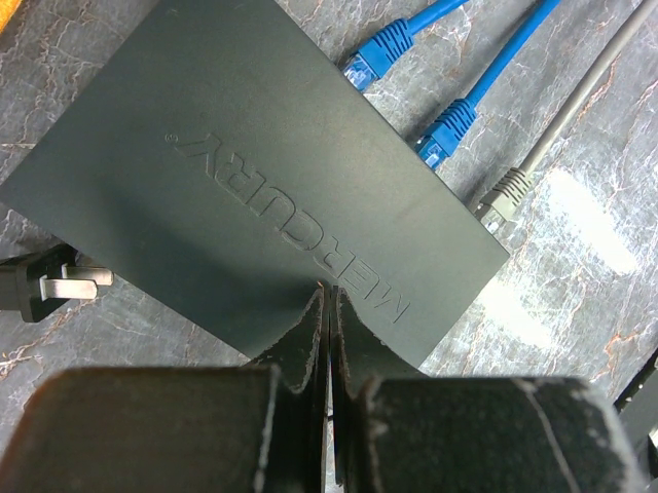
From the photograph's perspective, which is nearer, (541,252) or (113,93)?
(113,93)

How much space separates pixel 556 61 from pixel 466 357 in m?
0.154

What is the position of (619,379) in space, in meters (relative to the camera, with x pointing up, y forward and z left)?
(-0.085, 0.259, -0.185)

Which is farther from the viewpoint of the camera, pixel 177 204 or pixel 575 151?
pixel 575 151

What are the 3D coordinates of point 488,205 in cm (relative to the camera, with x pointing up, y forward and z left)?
(1.9, 17.8, -6.8)

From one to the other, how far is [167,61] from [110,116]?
2.4 cm

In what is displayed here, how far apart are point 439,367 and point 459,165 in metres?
0.103

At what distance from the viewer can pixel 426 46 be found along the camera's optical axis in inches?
6.64

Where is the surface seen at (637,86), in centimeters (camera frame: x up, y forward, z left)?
(8.4, 20.8, -15.8)

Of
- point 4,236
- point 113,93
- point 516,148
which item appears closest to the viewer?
point 113,93

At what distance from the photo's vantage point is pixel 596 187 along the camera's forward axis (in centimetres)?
21.5

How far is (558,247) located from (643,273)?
0.073 metres

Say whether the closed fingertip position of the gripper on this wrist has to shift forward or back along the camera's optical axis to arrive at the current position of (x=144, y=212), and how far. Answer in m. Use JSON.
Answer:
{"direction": "back", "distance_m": 0.022}

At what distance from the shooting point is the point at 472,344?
0.214 meters

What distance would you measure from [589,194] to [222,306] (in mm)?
197

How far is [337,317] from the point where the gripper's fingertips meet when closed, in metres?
0.032

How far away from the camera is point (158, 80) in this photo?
0.395 feet

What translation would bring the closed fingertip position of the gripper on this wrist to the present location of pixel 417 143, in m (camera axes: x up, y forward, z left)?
(0.062, 0.017, -0.036)

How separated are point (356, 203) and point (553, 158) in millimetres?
120

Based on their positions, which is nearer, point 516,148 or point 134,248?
point 134,248

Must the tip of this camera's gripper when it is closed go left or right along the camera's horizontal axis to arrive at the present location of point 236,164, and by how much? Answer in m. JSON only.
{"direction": "left", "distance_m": 0.031}

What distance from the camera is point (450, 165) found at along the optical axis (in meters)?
0.185

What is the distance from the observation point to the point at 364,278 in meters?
0.156

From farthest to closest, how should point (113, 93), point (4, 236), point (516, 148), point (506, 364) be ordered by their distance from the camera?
point (506, 364) → point (516, 148) → point (4, 236) → point (113, 93)

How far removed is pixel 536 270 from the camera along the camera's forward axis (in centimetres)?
21.5

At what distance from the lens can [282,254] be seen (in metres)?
0.144

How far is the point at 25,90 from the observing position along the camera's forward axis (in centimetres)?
13.1
